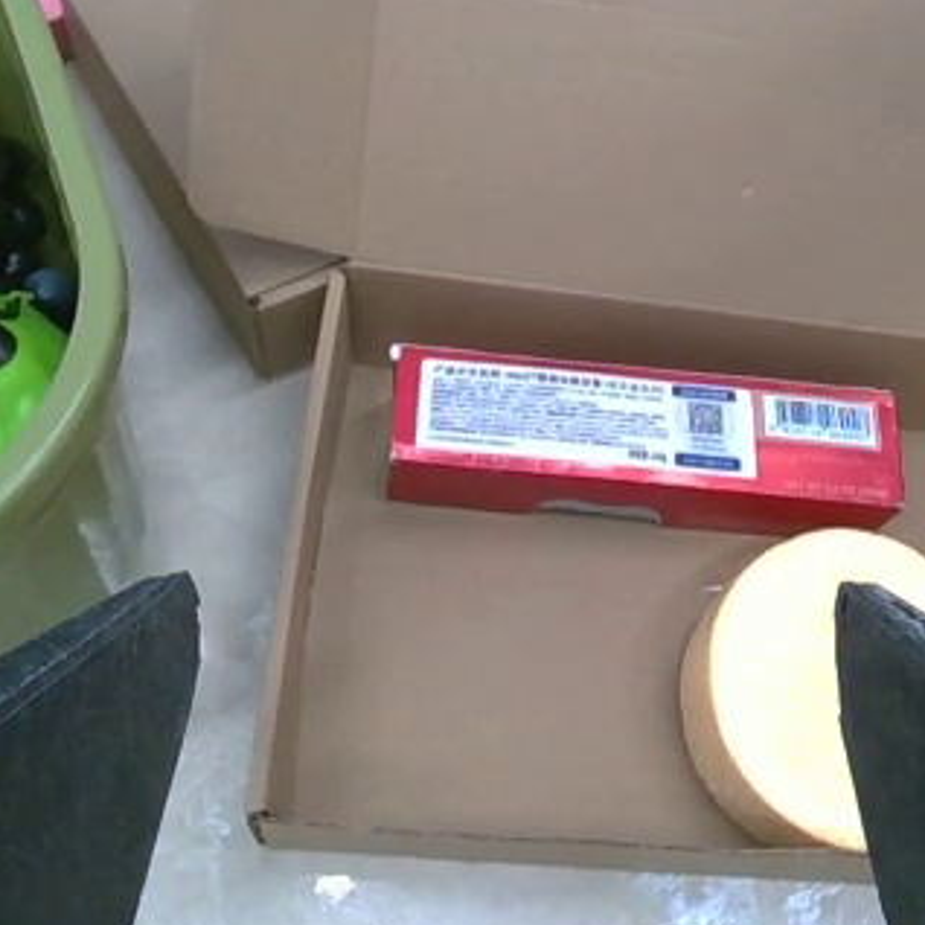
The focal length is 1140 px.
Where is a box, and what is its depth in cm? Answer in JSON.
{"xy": [714, 42], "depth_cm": 37.5}
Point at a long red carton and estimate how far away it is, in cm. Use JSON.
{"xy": [501, 434], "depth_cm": 38.9}
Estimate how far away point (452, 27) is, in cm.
36.7
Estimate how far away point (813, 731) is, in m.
0.36
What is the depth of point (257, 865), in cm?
35.5
